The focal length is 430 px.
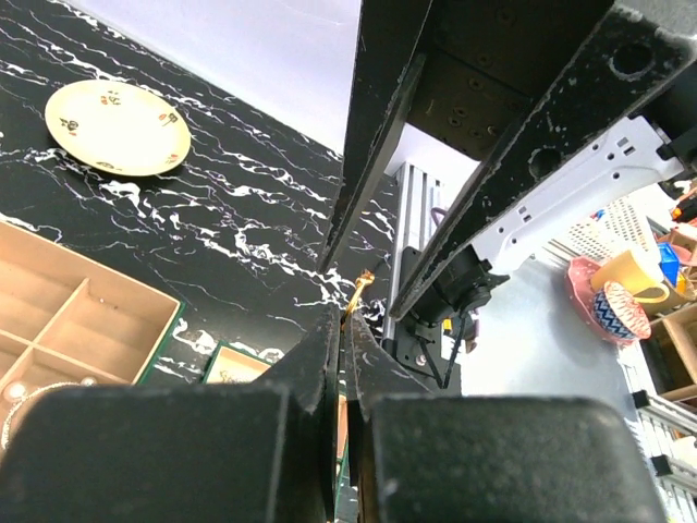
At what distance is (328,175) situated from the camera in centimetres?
66.1

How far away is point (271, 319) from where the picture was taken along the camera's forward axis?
0.479m

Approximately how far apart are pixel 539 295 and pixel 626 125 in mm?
446

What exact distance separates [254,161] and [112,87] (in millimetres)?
194

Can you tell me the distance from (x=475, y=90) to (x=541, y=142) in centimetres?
3.5

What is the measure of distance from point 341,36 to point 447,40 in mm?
563

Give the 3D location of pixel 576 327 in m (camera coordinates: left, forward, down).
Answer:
(-0.416, 0.773, 0.114)

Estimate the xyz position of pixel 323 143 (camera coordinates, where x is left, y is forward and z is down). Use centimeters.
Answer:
(4.3, 70.4, -20.3)

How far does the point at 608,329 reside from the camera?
0.760 meters

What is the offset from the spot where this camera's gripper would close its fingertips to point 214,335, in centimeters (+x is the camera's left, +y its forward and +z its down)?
(13.8, 28.7, 5.2)

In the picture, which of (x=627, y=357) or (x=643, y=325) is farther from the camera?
(x=627, y=357)

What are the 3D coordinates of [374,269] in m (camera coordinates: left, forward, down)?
(-0.034, 0.600, 0.006)

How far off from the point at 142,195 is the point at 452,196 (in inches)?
21.46

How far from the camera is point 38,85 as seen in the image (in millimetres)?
491

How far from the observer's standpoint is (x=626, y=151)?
0.375 meters

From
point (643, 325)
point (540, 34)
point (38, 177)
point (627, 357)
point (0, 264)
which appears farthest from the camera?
point (627, 357)

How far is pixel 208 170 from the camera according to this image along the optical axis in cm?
54.9

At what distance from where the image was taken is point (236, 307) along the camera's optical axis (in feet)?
1.526

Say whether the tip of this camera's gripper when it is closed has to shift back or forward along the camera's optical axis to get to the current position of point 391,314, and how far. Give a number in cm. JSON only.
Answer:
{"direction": "forward", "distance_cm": 2.3}

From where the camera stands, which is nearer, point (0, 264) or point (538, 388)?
point (0, 264)

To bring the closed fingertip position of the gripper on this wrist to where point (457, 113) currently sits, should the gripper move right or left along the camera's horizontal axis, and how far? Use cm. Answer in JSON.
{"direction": "right", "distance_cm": 4.2}

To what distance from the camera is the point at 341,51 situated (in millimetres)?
638

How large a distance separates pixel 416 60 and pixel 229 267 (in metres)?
0.402

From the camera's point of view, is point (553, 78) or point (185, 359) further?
point (185, 359)

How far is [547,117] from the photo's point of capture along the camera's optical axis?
11.4 cm

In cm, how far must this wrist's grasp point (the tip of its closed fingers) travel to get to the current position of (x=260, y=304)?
34.9

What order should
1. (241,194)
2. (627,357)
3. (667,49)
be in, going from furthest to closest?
(627,357), (241,194), (667,49)
